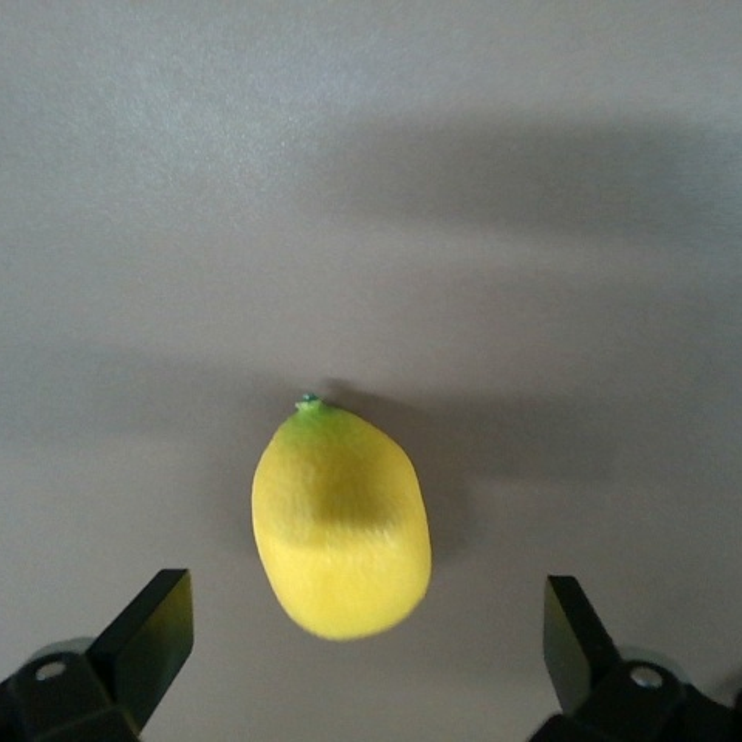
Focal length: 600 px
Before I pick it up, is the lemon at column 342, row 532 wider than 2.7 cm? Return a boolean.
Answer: true
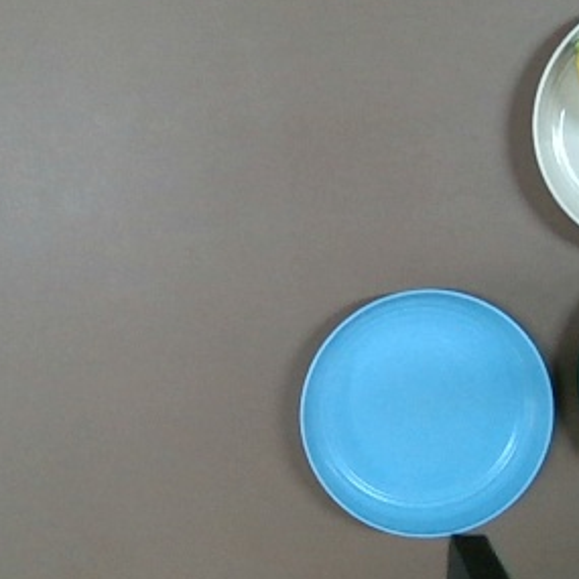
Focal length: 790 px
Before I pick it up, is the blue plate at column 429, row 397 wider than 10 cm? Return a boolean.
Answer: true
